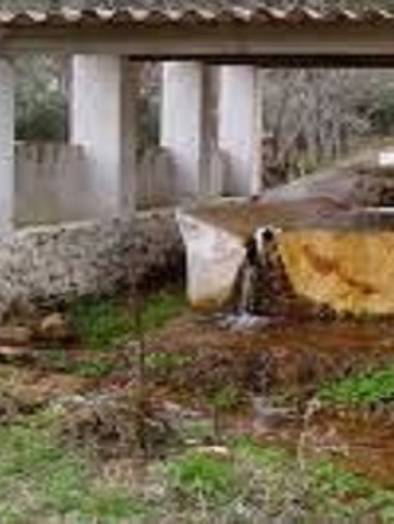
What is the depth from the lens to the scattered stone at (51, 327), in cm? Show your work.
Opposite edges: (35, 329), (72, 329)
Physical span parallel to the image plane ≈ 32.3 cm
Span in the image = 72 - 35 = 37 px
Focal length ≈ 1660 px
Depth = focal length × physical span / span in the image = 1660 × 32.3 / 37 = 1449.1 cm
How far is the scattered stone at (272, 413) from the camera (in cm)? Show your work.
Opposite edges: (253, 413), (294, 413)
Physical span parallel to the image plane ≈ 29.5 cm
Span in the image = 294 - 253 = 41 px
Depth = focal length × physical span / span in the image = 1660 × 29.5 / 41 = 1194.4 cm
